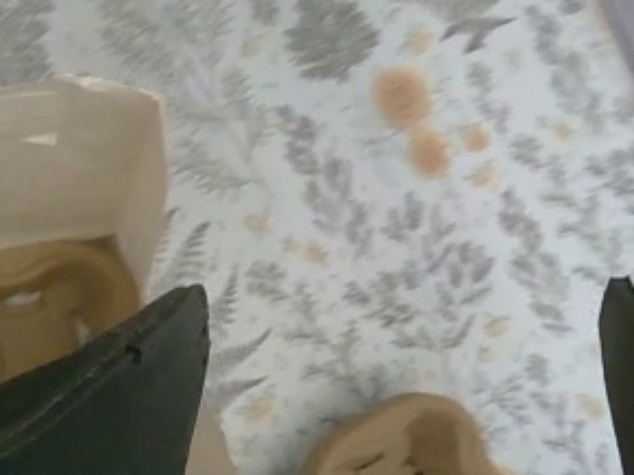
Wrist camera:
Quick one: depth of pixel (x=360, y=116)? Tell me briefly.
Pixel (x=360, y=116) lies at roughly 54.4 centimetres from the camera.
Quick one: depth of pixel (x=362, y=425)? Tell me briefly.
Pixel (x=362, y=425) lies at roughly 45.4 centimetres from the camera.
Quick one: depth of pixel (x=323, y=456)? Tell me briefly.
Pixel (x=323, y=456) lies at roughly 44.8 centimetres from the camera.
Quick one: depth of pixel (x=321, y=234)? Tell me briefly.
Pixel (x=321, y=234) lies at roughly 52.7 centimetres from the camera.
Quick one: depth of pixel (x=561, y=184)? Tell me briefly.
Pixel (x=561, y=184) lies at roughly 58.1 centimetres from the camera.
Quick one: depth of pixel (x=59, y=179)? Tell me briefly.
Pixel (x=59, y=179) lies at roughly 33.4 centimetres from the camera.
